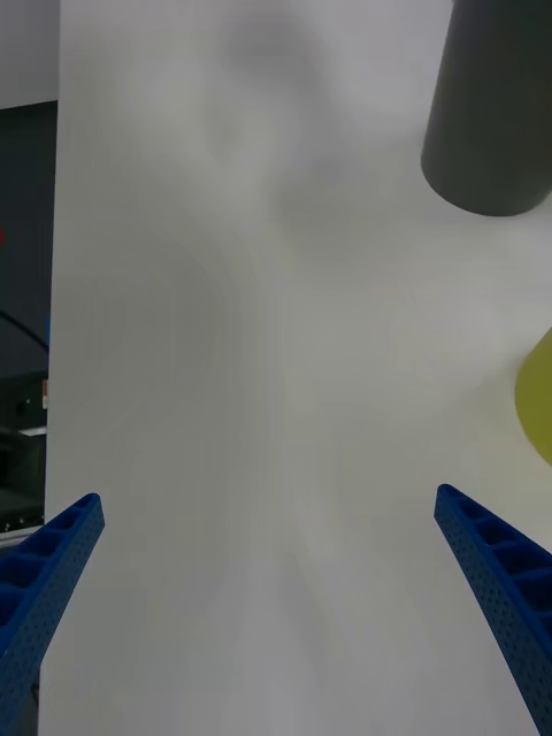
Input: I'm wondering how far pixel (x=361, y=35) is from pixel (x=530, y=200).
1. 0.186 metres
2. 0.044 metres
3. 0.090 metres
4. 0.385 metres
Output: 4.
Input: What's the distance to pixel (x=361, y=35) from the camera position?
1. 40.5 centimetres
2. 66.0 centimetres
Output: 2.
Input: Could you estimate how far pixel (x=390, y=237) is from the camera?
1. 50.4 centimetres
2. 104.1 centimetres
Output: 1.
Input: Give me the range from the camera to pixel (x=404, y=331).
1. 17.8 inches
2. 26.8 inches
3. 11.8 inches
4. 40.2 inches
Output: 1.
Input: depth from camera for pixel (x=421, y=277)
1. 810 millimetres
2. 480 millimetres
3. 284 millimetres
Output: 2.
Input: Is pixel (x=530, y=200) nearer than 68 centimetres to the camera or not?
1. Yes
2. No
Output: 1.
